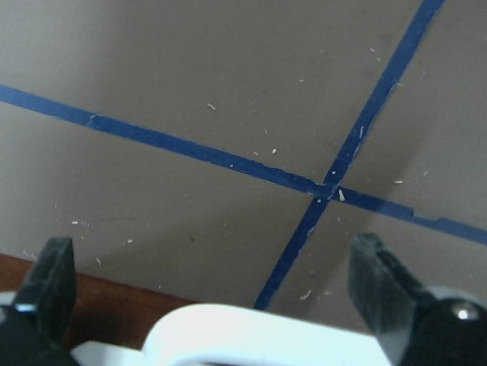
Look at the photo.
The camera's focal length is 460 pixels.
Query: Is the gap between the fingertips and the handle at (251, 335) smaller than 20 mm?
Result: No.
